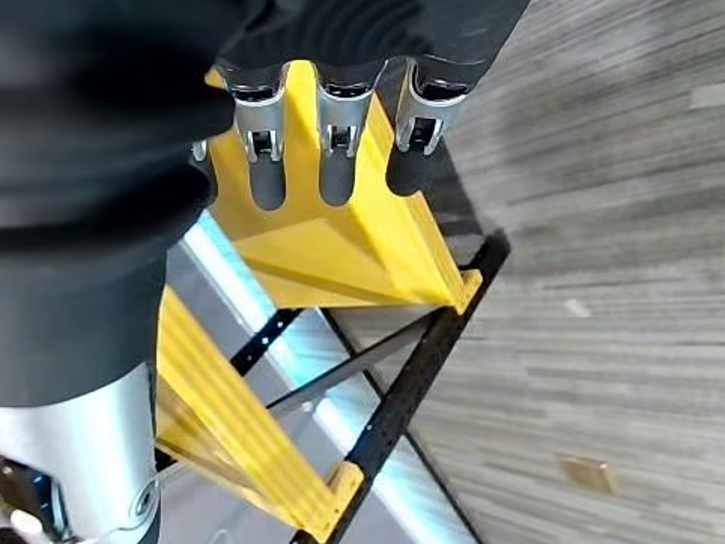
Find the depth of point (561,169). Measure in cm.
67.3 cm.
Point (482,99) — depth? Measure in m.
0.663 m.
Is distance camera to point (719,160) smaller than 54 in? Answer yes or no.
Yes.
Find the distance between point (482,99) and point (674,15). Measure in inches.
8.5 in.
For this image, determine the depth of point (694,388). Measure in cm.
79.6 cm.
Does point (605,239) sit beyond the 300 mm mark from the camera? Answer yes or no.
Yes.
